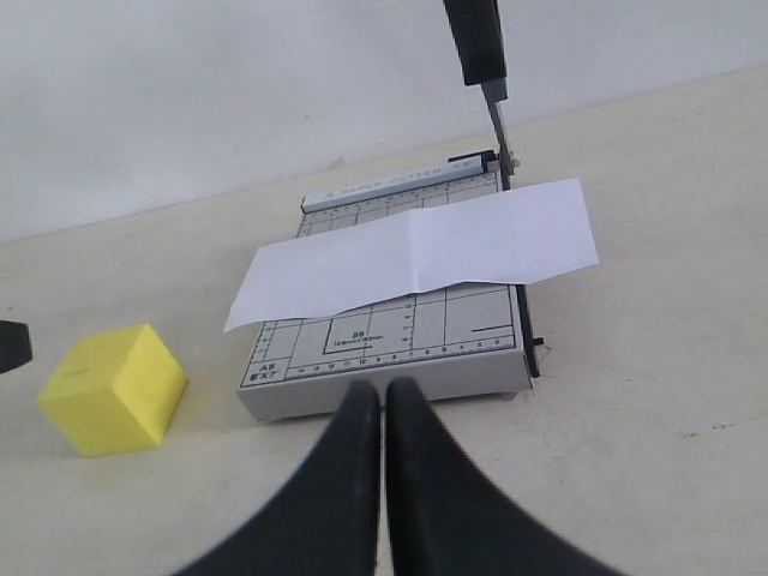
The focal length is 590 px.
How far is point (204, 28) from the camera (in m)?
0.595
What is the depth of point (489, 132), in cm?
62.0
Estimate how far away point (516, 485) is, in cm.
29.9
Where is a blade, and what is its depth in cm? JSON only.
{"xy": [474, 36], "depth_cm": 27.3}
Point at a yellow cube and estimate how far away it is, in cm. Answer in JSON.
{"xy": [114, 387], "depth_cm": 37.5}
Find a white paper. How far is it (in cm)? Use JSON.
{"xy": [414, 252], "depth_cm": 41.9}
